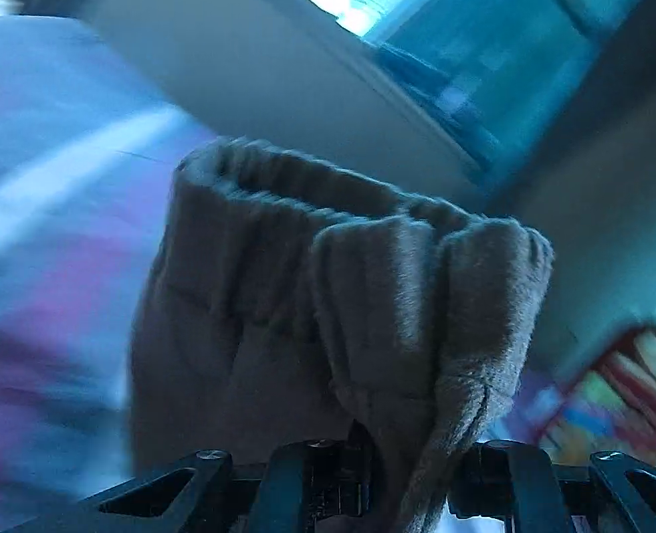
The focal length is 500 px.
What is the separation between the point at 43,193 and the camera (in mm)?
455

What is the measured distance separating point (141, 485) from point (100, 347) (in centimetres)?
30.6

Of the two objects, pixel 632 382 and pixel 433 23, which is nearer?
pixel 632 382

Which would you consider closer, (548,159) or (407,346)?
(407,346)

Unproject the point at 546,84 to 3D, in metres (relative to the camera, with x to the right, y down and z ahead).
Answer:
(0.924, -0.818, 1.953)

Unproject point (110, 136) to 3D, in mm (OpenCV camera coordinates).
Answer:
(-339, -201, 704)

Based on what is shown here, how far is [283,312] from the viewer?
137 mm

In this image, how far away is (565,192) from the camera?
6.789 feet

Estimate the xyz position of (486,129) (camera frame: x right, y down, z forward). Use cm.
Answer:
(73.0, -66.0, 223.8)

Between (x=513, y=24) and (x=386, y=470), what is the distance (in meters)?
2.385

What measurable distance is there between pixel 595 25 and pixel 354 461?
7.728 ft

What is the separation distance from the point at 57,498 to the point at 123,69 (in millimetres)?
1092

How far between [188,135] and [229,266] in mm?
968

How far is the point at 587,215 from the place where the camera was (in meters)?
2.102

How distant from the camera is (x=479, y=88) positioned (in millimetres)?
2157

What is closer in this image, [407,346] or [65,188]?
[407,346]

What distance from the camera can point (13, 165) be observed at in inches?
17.58

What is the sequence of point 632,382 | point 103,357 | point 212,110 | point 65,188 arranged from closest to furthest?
point 103,357
point 65,188
point 632,382
point 212,110

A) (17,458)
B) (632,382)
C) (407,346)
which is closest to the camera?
(407,346)

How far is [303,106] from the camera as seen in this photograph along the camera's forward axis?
72.00 inches

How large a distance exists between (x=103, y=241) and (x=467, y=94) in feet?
6.709

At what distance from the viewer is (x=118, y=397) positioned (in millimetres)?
326

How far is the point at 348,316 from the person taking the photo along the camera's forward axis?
0.383 ft
